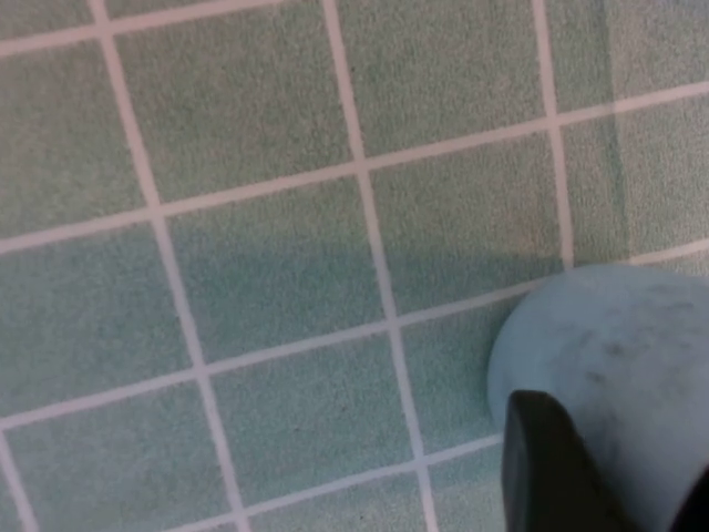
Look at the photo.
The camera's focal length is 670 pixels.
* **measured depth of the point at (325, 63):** 0.171m
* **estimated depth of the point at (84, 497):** 0.183m
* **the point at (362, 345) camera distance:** 0.187m
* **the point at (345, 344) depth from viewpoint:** 0.186m
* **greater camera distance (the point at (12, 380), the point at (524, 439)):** the point at (12, 380)
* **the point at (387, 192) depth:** 0.180m
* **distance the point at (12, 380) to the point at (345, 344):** 0.086m
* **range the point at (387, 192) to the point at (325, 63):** 0.036m
